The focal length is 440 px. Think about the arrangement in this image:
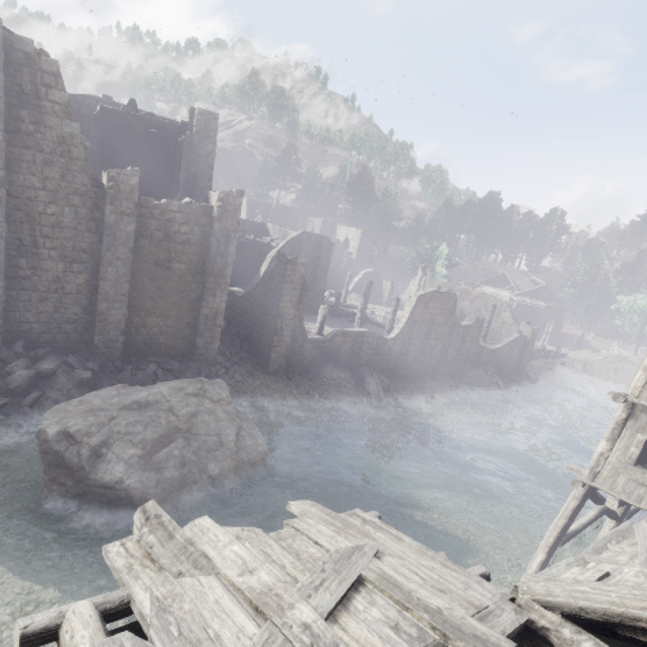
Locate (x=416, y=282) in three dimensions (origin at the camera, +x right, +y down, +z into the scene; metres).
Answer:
(11.05, -4.72, 55.01)

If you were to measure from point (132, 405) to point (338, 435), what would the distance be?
12148mm

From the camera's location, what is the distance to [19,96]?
1643 centimetres

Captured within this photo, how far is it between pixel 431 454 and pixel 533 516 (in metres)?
5.65

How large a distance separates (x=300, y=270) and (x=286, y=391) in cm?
717

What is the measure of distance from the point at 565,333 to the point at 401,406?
65.9 m

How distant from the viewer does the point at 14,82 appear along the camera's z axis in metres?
16.2

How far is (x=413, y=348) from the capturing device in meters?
34.6

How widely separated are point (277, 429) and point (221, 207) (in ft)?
37.3

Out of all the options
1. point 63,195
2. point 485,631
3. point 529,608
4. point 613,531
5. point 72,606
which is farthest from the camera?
point 63,195

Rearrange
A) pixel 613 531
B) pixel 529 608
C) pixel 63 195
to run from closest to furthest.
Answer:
pixel 529 608 → pixel 613 531 → pixel 63 195

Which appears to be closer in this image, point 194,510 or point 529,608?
point 529,608

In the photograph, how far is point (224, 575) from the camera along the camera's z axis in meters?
4.89

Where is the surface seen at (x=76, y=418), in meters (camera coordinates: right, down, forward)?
(-7.50, 2.91, 12.41)

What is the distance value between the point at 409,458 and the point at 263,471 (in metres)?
9.00

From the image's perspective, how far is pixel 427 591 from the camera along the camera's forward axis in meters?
5.06

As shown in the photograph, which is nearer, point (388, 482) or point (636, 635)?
point (636, 635)

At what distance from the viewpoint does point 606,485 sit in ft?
43.8

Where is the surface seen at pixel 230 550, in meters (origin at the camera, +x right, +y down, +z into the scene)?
(-1.20, 2.95, 5.32)

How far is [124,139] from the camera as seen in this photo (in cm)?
2699

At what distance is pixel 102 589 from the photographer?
33.3 ft

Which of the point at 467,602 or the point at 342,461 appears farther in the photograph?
the point at 342,461

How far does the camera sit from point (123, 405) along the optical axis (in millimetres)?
13803
